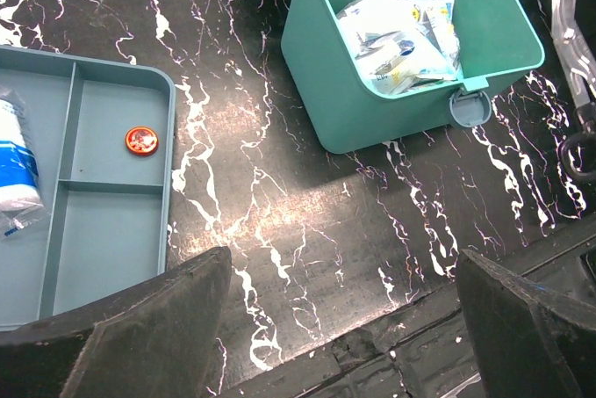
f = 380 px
For avoiding the small orange disc at pixel (141, 139), which lateral direction is correct for the gripper?
Answer: right
Ignoring horizontal offset, is the small orange disc at pixel (141, 139) down or up from the blue-grey divided tray at pixel (89, 251) in the frame?
Answer: up
What's the sideways direction that gets the gripper in line with the blue-grey divided tray at pixel (89, 251)?
Answer: left
If the camera-carrying gripper advances 4 centimeters, do the fingertips travel past the point even with the blue-grey divided tray at pixel (89, 251)? (yes/no)
Answer: no
